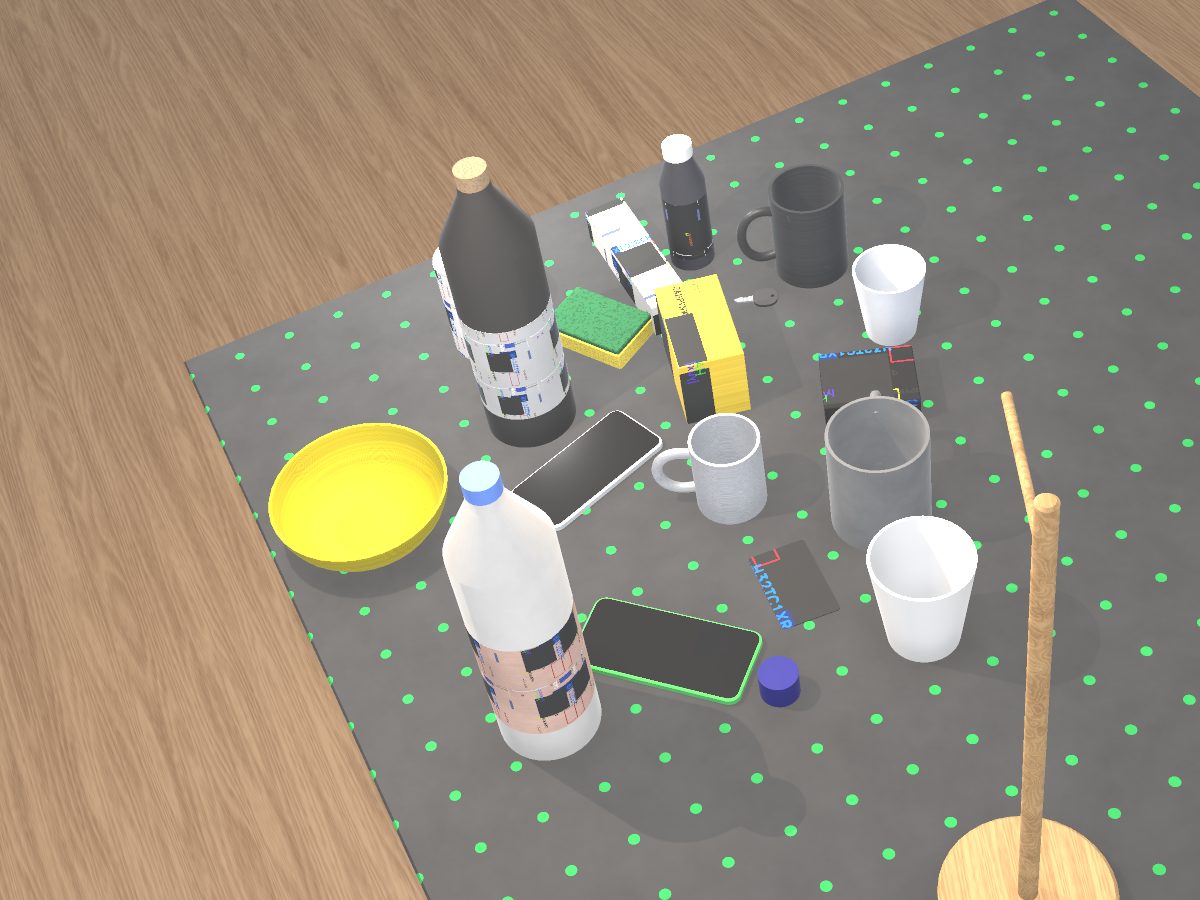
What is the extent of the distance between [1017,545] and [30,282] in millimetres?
2254

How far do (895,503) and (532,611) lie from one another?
14.44 inches

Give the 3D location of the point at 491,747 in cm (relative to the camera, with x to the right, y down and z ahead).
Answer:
(-9.2, 25.1, 154.1)

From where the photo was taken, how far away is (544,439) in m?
1.764

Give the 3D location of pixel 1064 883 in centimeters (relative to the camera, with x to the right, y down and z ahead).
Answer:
(34.8, 32.4, 136.7)

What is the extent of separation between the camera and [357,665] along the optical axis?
1.621 m

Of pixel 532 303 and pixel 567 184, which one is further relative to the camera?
pixel 567 184

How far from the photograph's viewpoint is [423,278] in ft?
6.427

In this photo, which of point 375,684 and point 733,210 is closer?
point 375,684

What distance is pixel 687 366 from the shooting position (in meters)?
1.702

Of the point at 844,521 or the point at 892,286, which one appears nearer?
the point at 844,521

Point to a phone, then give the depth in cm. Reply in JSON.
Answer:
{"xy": [589, 468], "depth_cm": 172.7}

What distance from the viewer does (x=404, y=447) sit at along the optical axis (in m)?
1.744

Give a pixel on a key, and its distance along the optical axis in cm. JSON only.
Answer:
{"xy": [761, 297], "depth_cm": 185.7}

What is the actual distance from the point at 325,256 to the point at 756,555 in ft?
5.857

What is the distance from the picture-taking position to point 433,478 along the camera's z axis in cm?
172.2

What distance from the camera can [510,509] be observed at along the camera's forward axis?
1343mm

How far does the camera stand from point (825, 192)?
185.1cm

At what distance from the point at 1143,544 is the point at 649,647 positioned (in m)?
0.437
